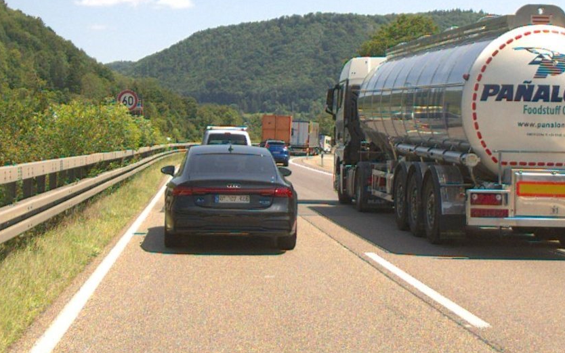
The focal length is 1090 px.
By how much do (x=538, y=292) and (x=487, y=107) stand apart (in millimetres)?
4399

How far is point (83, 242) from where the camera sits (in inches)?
564

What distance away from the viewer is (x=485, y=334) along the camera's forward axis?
890cm

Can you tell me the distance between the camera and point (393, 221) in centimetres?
2108

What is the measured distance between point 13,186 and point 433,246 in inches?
238

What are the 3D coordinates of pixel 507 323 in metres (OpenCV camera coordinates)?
(1.89, 1.18, 9.40)

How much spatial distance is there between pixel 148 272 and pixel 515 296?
4073 millimetres

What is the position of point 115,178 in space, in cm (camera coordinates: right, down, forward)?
(-392, 4, 2556)

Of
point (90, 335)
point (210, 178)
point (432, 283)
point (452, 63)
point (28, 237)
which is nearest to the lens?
point (90, 335)

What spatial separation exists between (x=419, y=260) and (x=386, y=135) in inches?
380

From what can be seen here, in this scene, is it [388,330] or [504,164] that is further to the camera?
[504,164]

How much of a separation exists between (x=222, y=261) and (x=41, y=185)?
4.23 metres

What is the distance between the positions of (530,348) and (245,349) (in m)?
2.11

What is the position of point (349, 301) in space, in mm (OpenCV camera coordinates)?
(634, 1124, 10433)

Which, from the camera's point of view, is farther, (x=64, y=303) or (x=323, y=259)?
(x=323, y=259)

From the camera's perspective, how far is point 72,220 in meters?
16.4

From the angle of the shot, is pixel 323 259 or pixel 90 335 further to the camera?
pixel 323 259

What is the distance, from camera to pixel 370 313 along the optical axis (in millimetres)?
9703

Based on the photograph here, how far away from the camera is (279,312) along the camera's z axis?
9.69m

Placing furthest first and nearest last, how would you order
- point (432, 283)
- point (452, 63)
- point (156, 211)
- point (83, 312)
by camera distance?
1. point (156, 211)
2. point (452, 63)
3. point (432, 283)
4. point (83, 312)

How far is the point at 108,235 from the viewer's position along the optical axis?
1656 cm

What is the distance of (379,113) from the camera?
23.5 metres

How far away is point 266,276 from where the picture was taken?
12.3m
